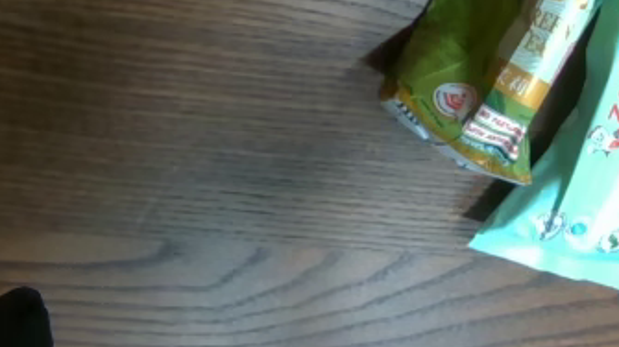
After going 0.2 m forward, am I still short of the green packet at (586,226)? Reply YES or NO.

NO

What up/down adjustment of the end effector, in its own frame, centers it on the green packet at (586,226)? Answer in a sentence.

In gripper coordinates, the vertical correction needed to align with the green packet at (586,226) is 0.069 m down.

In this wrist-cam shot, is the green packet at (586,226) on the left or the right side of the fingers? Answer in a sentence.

For alignment with the green packet at (586,226), the direction of travel is right.

